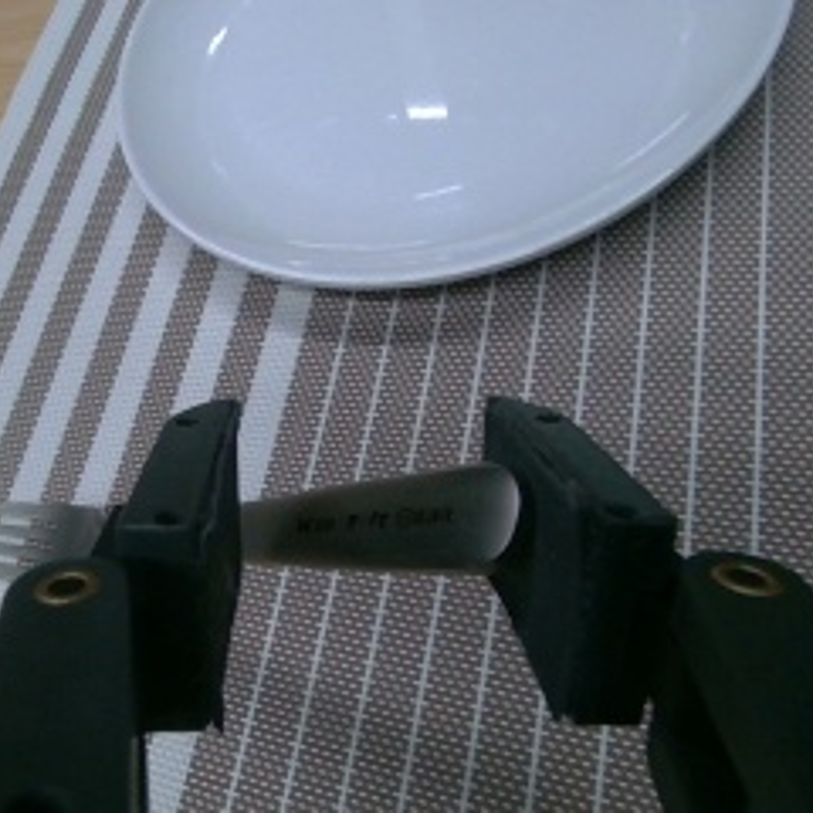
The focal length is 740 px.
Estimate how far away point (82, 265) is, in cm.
24.7
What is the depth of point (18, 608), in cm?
6.6
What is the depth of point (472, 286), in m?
0.201
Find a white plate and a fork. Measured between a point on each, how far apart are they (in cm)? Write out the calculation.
White plate: at (428, 137), depth ~ 22.1 cm
Fork: at (262, 530), depth ~ 11.4 cm
Difference in the image plane ~ 11.0 cm
Depth difference = 22.1 - 11.4 = 10.7 cm
Straight-line distance = sqrt(difference in the image plane**2 + depth difference**2) = sqrt(11.0**2 + 10.7**2) = 15.3 cm
